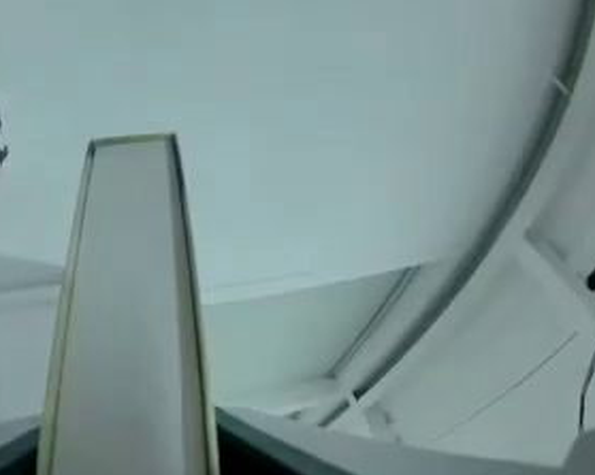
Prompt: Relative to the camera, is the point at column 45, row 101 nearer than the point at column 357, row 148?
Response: Yes

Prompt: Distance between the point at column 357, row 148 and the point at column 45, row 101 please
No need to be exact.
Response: Roughly 3 feet

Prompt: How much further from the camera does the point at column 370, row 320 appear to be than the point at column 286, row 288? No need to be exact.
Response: Roughly 3 feet

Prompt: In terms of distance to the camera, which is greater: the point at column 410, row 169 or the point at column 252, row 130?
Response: The point at column 410, row 169

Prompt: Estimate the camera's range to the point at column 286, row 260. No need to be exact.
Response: Roughly 4 feet

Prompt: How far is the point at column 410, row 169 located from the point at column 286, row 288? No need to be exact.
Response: Roughly 2 feet

